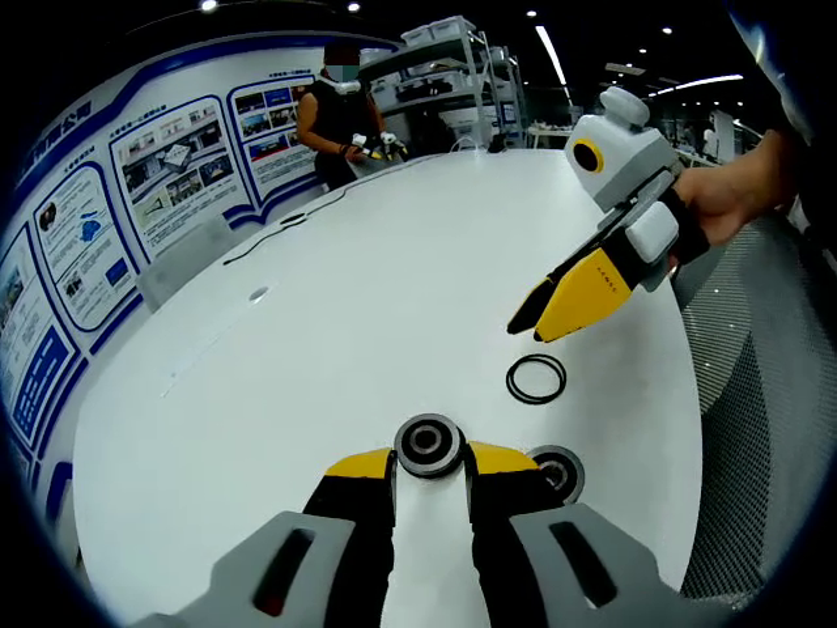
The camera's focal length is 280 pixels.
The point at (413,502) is 0.0 cm above the table.
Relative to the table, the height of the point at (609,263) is 11.2 cm.
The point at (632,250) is 11.7 cm above the table.
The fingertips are 5.5 cm off the table.
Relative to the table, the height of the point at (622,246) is 11.8 cm.
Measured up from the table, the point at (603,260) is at 11.3 cm.
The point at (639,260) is 11.4 cm above the table.
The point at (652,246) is 12.0 cm above the table.
